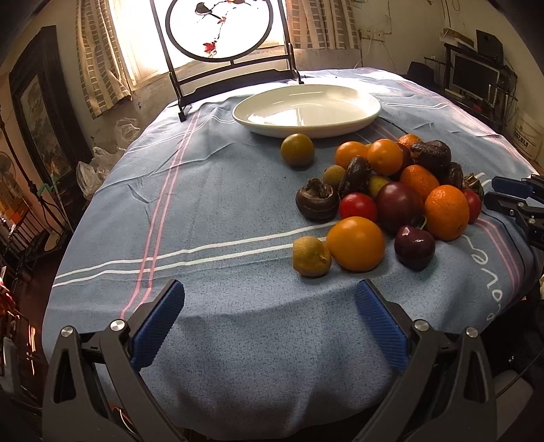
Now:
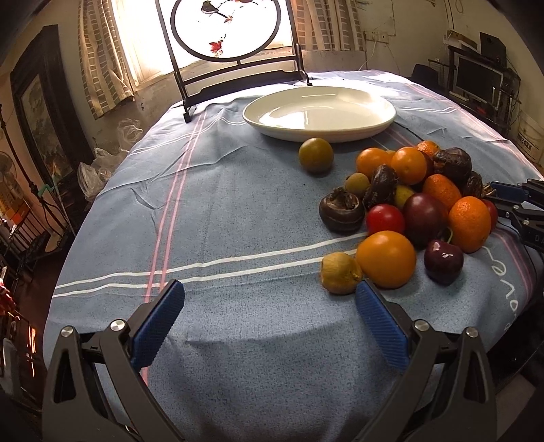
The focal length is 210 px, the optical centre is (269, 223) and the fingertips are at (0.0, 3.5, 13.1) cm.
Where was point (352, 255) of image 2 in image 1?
[323, 240]
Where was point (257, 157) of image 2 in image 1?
[243, 153]
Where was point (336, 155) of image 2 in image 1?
[317, 150]
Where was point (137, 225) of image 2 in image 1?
[132, 218]
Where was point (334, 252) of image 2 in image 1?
[305, 237]
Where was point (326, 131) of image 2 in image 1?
[309, 127]
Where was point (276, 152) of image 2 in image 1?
[262, 148]
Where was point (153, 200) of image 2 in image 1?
[147, 195]
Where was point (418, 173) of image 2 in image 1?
[392, 163]
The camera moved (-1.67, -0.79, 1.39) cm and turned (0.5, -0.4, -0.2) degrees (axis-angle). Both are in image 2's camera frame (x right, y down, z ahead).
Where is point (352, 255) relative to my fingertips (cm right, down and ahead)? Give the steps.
Match in image 1: (323, 240)
Lens distortion: too large to triangulate
Estimated depth ≈ 14.5 cm
Right of the camera ≈ 6.1 cm
Down from the camera ≈ 2.4 cm
From the fingertips = (right, down, depth) - fingertips = (6.1, 2.4, 14.5) - (0.0, 3.5, 13.1) = (6.1, -1.1, 1.4) cm
Between the fingers? no
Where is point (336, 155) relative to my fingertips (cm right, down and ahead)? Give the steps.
Match in image 1: (317, 150)
Lens distortion: too large to triangulate
Estimated depth ≈ 23.4 cm
Right of the camera ≈ 8.0 cm
Down from the camera ≈ -8.1 cm
From the fingertips = (right, down, depth) - fingertips = (8.0, -8.1, 23.4) - (0.0, 3.5, 13.1) = (8.0, -11.6, 10.3) cm
Between the fingers? no
